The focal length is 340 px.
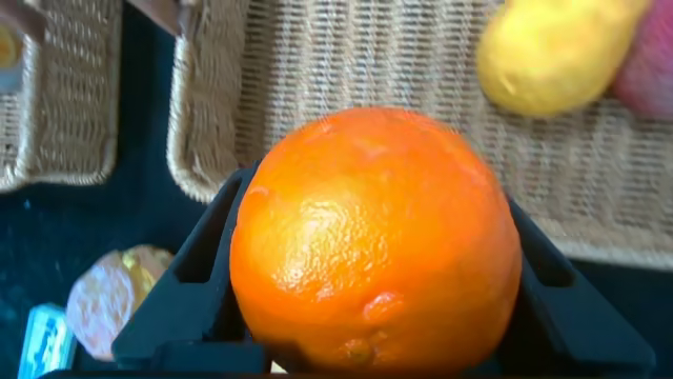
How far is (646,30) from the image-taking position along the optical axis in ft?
0.500

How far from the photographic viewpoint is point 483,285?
0.062m

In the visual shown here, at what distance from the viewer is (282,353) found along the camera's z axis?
0.214ft

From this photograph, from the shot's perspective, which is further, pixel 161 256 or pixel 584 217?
pixel 161 256

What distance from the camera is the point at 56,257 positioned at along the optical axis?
10.95 inches

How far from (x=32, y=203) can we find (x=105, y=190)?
0.232 ft

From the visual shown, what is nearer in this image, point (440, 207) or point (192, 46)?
point (440, 207)

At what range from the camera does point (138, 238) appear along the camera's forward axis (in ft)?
0.871

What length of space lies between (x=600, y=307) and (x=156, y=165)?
0.894 ft

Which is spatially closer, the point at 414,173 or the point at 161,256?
the point at 414,173

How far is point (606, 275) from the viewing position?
21.5cm

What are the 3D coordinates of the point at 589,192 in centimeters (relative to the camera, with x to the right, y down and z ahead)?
(15.7, -0.1, 20.8)

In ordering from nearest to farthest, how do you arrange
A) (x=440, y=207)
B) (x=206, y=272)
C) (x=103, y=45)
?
(x=440, y=207) < (x=206, y=272) < (x=103, y=45)

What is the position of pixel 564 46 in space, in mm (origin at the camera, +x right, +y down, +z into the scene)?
(101, -64, 149)

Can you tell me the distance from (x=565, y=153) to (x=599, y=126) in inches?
0.96

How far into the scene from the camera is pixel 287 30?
0.757 ft

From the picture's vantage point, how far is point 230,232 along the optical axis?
0.290 feet

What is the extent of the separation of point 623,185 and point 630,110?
4.5cm

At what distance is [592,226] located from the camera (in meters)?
0.209

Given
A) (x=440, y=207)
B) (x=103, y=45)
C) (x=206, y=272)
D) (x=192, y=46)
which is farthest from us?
(x=103, y=45)

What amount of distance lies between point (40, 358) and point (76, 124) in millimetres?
194

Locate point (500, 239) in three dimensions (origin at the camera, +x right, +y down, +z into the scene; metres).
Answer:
(0.032, 0.009, 0.065)
